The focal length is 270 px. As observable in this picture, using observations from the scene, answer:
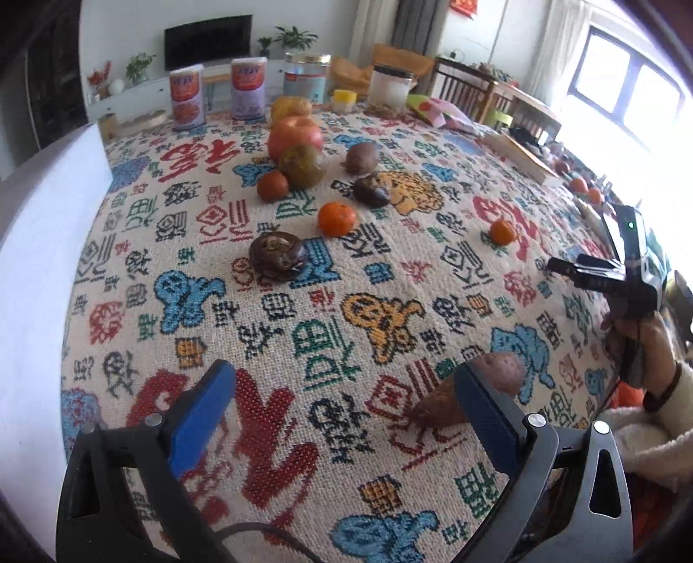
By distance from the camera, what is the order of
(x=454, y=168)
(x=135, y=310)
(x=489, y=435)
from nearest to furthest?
1. (x=489, y=435)
2. (x=135, y=310)
3. (x=454, y=168)

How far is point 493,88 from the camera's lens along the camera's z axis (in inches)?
52.93

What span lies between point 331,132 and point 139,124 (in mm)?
2451

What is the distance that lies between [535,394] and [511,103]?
3.695 meters

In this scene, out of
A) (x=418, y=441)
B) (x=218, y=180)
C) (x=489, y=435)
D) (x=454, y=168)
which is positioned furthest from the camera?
(x=454, y=168)

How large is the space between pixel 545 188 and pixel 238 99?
661 mm

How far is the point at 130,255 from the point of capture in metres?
0.191

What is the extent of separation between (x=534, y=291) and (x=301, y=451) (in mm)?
271

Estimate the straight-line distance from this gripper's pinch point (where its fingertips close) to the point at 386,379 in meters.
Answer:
0.052

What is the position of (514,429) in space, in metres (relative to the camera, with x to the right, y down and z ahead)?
(0.052, 0.043, 0.060)

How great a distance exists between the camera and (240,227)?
0.230 metres

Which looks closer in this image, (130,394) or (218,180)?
(130,394)

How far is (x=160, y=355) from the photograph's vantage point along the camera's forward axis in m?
0.148

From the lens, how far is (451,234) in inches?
10.54

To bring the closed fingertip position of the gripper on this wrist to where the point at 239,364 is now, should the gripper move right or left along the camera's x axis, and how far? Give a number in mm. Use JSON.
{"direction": "left", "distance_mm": 66}

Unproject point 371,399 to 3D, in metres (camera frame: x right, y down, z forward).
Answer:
(0.018, 0.071, 0.156)

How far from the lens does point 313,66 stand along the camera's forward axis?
1.209 ft

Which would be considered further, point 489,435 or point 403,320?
point 403,320

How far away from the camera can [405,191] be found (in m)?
0.302

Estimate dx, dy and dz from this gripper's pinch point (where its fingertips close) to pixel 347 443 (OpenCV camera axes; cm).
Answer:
(0.3, 5.7, 0.7)

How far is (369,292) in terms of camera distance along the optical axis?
20.6cm

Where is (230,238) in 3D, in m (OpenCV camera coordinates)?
(-0.100, -0.043, 0.219)

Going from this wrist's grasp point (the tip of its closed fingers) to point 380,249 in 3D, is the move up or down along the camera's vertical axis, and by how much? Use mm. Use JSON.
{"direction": "up", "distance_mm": 68}

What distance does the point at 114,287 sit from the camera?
16.9 centimetres

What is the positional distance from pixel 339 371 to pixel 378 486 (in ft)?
0.256

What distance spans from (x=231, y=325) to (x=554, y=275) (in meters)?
0.364

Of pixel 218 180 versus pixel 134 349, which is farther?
pixel 218 180
